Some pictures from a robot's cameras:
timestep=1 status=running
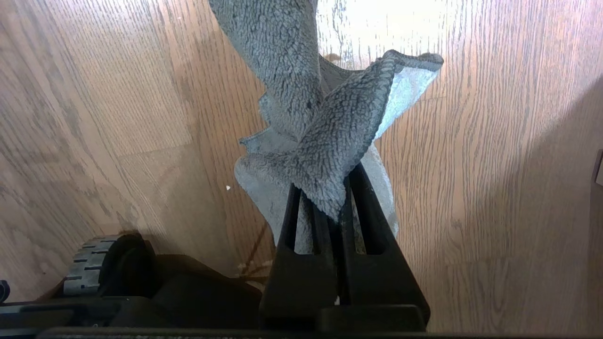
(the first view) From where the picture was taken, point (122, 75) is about 43.0cm away.
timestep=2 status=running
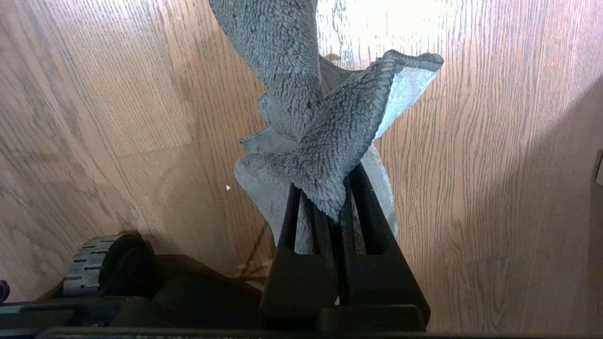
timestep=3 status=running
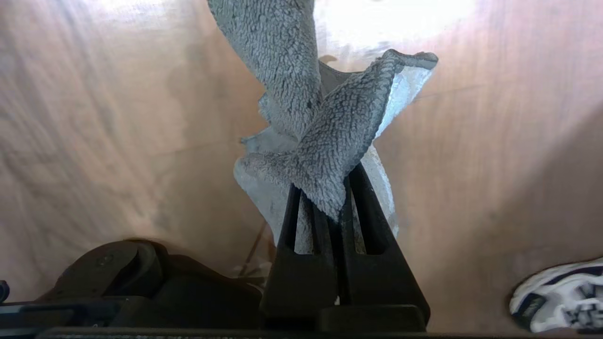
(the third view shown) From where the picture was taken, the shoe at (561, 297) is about 57.8cm away.
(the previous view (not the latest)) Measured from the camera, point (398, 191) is 50.2cm away.
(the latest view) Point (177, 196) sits 50.6cm from the camera.
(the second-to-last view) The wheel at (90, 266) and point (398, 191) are 47.8cm apart.
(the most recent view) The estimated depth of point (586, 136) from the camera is 46.2cm.
